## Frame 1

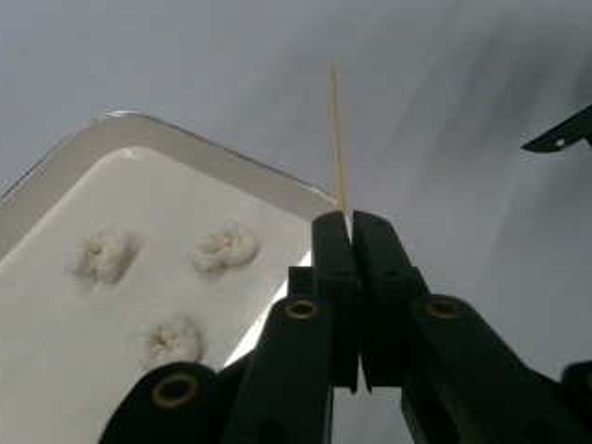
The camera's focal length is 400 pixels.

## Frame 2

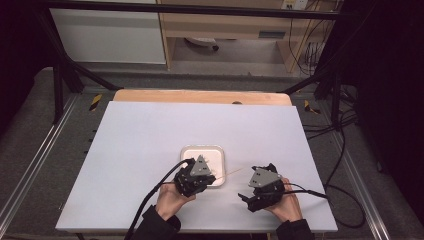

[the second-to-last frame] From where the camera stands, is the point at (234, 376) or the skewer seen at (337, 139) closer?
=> the point at (234, 376)
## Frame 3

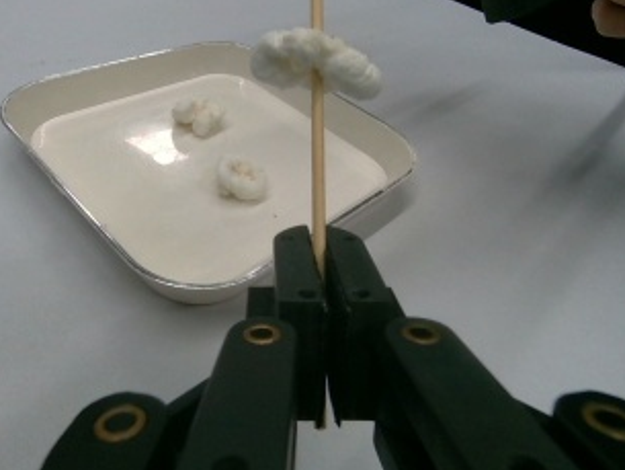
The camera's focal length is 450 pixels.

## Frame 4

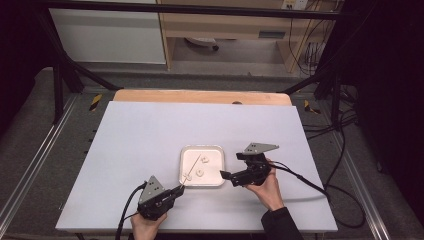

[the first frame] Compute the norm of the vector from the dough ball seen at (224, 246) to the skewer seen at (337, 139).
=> 8.3 cm
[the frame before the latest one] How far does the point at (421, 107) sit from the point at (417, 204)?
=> 10.4 cm
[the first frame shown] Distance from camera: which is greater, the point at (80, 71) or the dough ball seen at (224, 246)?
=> the point at (80, 71)
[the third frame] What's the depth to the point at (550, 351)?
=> 17.4 cm
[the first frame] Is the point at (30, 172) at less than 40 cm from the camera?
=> yes
